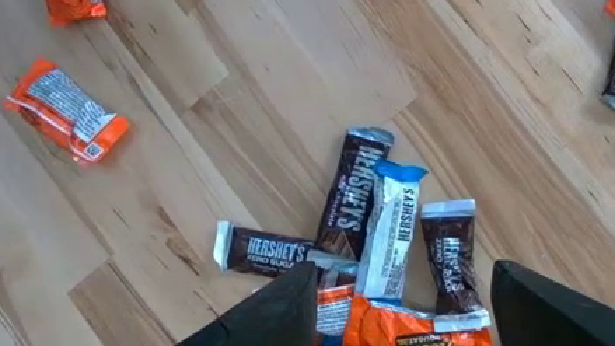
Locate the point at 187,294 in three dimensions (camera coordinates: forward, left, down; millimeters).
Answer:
(300, 76, 79)

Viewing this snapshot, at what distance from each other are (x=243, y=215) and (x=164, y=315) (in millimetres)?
84

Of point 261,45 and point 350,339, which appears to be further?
point 261,45

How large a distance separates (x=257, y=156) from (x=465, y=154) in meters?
0.130

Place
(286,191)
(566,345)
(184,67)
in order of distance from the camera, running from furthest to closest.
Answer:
(184,67) > (286,191) > (566,345)

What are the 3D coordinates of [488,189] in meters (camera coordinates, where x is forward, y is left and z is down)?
(0.260, -0.108, 0.010)

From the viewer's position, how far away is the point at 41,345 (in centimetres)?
32.1

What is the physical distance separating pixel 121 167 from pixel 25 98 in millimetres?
72

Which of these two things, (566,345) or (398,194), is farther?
(398,194)

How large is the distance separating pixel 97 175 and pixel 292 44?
155 mm

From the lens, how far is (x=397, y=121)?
277mm

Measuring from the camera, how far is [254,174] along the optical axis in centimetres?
29.5

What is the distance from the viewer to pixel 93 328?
31.3 cm

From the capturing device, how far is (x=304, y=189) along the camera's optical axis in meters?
0.287

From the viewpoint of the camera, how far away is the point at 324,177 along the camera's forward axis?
0.285m

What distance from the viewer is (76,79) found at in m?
0.330

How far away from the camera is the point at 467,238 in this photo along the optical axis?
0.818 ft

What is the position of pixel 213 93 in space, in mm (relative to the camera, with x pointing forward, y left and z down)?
(306, 59, -51)

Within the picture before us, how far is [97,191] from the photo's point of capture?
32.0 centimetres

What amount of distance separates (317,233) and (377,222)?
38 millimetres

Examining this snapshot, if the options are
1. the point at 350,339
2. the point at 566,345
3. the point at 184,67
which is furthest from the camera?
the point at 184,67

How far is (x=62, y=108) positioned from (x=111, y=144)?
3.7 cm

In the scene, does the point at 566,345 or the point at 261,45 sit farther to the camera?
the point at 261,45
